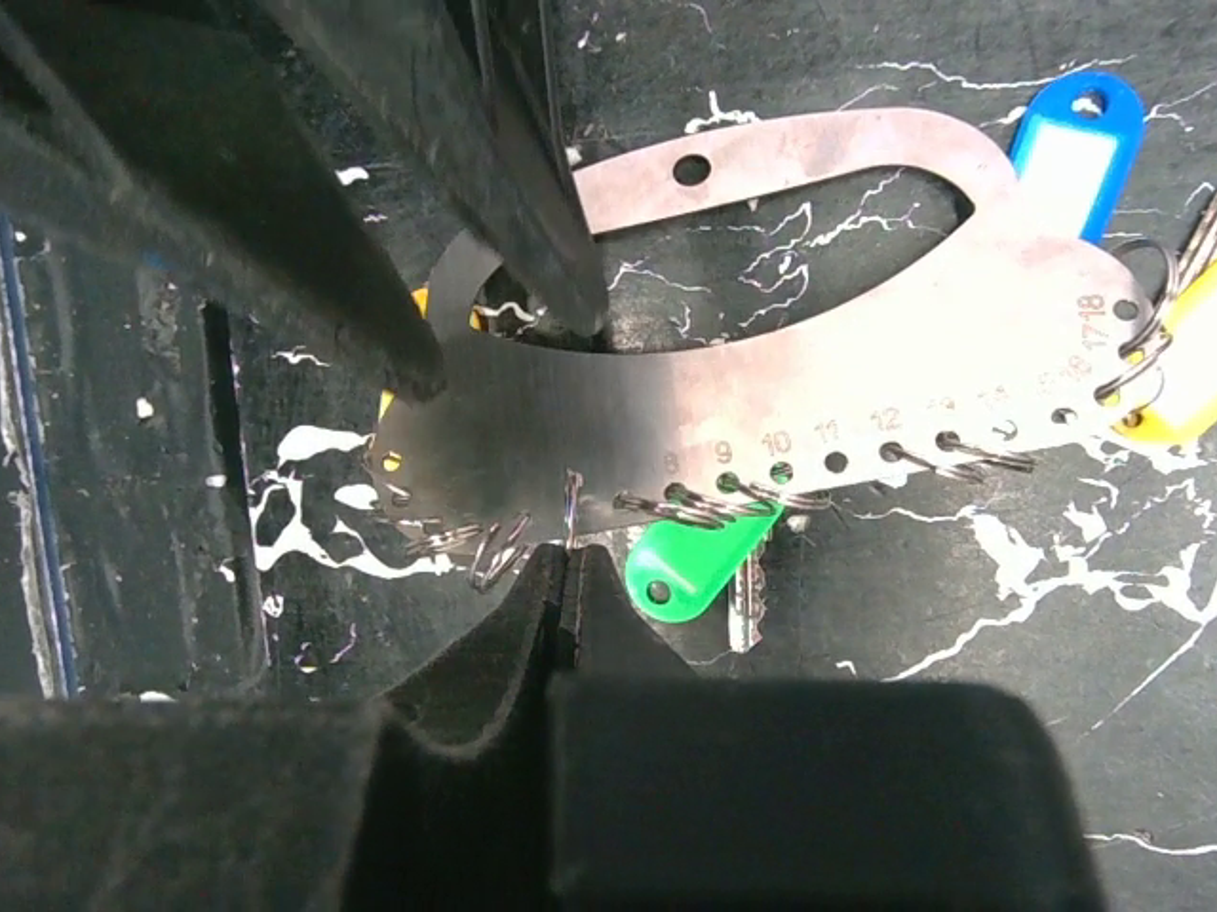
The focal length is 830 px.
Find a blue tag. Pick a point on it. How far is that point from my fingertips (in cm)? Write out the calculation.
Where the fingertips would meet: at (568, 562), depth ≈ 14.9 cm
Blue tag: at (1082, 124), depth ≈ 15.9 cm
Forward = object depth − fingertip depth = 15.9 − 14.9 = 1.0 cm
Right of the fingertips ≈ 9.9 cm
Down from the fingertips ≈ -8.4 cm
Straight-line distance = √(forward² + right² + down²) = √(1.0² + 9.9² + (-8.4)²) = 13.0 cm
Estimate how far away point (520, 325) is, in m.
0.185
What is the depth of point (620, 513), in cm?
16.0
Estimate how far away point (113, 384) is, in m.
0.232
